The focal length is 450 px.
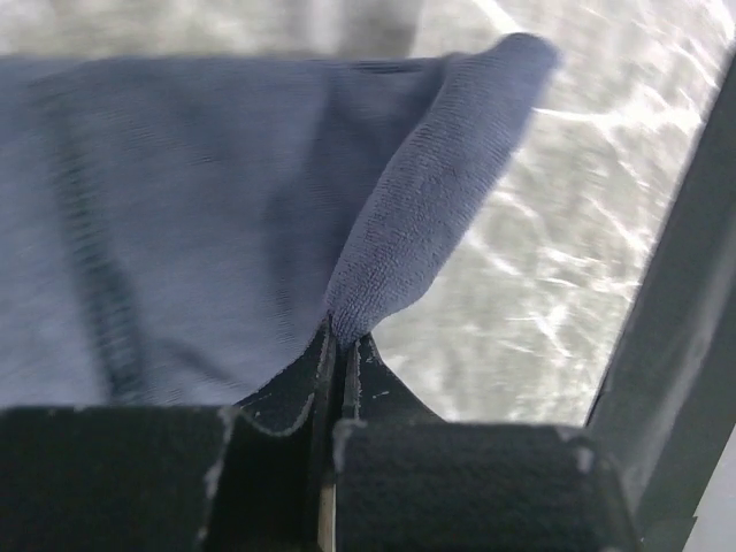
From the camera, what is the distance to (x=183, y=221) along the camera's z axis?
0.178 meters

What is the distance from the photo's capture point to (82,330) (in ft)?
0.599

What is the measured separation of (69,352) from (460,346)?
7.12 inches

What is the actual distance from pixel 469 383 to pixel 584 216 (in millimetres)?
107

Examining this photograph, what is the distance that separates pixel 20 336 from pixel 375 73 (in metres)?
0.180

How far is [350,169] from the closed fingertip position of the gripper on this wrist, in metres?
0.075

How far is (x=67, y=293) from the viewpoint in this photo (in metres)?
0.177

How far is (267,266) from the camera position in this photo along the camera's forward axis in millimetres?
191

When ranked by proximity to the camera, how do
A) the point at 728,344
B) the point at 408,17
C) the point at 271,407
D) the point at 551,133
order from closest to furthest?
the point at 271,407 → the point at 408,17 → the point at 551,133 → the point at 728,344

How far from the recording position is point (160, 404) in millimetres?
199

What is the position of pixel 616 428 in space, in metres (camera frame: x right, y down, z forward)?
(0.159, 0.095, 0.283)

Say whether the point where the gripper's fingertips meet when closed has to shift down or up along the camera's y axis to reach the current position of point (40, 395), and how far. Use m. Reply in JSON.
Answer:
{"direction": "down", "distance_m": 0.031}

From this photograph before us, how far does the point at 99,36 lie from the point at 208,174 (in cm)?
6.0

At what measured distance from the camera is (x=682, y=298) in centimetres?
26.5

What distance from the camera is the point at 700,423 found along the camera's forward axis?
0.296 m

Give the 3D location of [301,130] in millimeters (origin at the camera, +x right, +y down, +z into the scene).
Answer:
(-26, -60, 181)

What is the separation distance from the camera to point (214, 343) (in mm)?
194

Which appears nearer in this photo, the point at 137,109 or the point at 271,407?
the point at 271,407

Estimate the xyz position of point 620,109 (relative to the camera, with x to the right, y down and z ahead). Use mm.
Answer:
(126, -84, 222)

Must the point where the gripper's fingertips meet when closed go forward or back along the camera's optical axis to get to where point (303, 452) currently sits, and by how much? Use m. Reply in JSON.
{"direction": "back", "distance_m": 0.097}

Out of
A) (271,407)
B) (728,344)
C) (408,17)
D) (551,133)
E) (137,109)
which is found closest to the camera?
(271,407)

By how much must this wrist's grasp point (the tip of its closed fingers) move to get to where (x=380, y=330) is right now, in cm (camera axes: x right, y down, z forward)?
(1.3, 0.8, 7.3)

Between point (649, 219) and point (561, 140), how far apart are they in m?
0.074

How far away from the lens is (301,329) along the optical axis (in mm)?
199

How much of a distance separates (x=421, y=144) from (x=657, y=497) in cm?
31.6

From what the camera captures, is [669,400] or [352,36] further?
[669,400]

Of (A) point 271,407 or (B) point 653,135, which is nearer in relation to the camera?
(A) point 271,407
